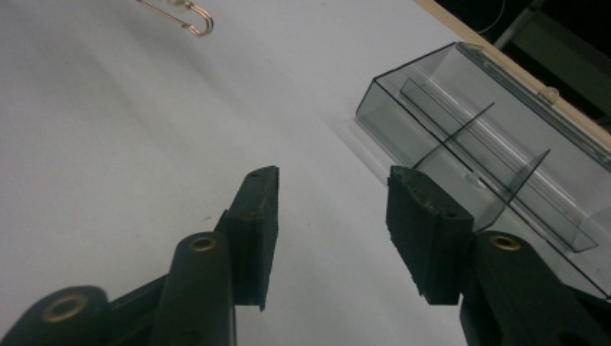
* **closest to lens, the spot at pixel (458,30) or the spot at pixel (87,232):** spot at pixel (87,232)
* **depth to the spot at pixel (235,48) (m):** 0.259
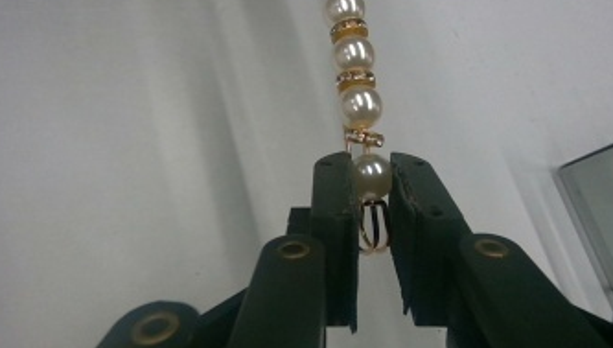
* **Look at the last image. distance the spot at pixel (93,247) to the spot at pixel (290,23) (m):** 0.120
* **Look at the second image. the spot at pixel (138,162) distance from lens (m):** 0.146
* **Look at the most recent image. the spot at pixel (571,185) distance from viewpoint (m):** 0.182
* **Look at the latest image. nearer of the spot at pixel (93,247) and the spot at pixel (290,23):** spot at pixel (93,247)
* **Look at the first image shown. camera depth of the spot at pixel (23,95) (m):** 0.183
